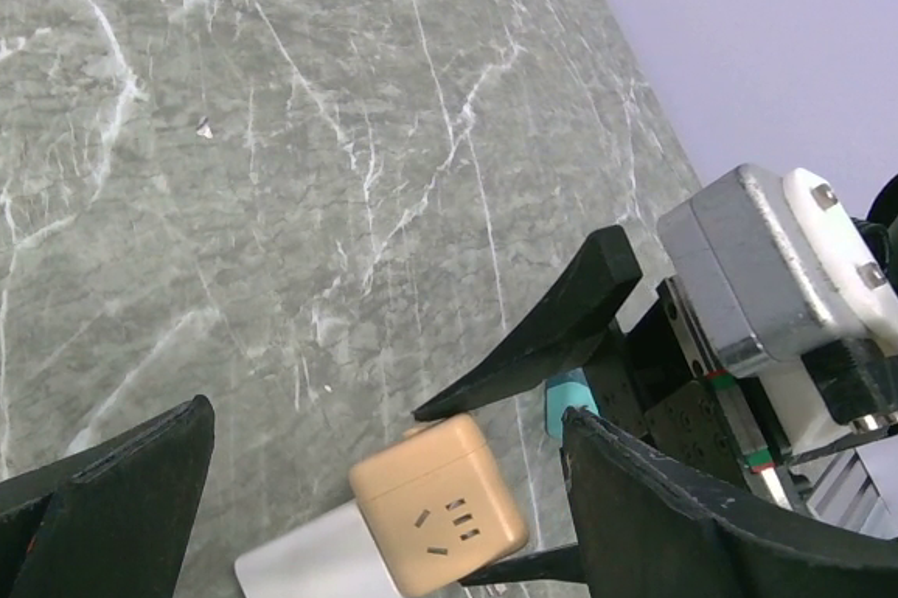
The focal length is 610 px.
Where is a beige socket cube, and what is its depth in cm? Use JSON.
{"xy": [434, 497], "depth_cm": 23.6}
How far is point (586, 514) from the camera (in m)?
0.127
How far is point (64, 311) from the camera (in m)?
0.263
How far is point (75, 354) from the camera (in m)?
0.260
